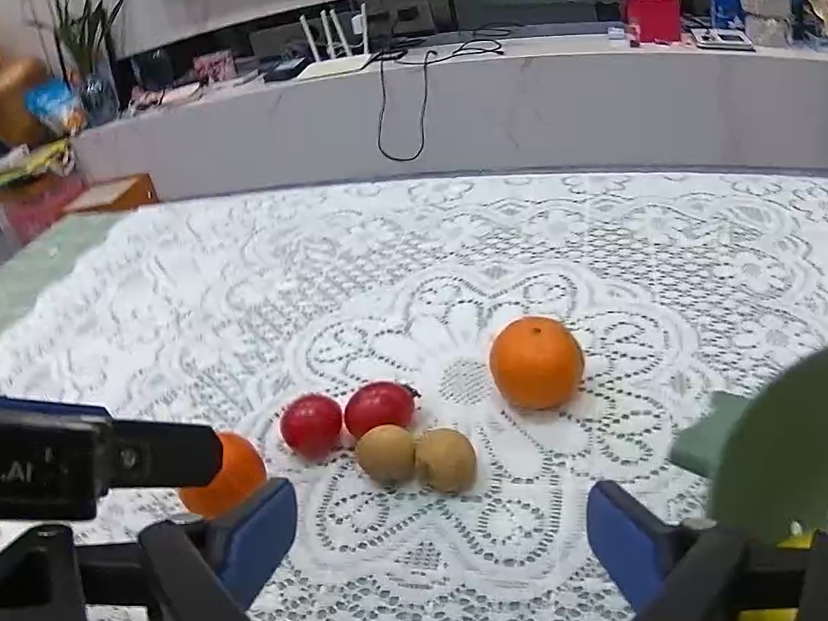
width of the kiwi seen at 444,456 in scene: 2.7 cm.
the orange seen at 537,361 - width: 4.6 cm.
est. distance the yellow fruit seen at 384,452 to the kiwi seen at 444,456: 2.9 cm.
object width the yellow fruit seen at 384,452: 2.8 cm.
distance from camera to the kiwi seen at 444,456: 27.0 cm.
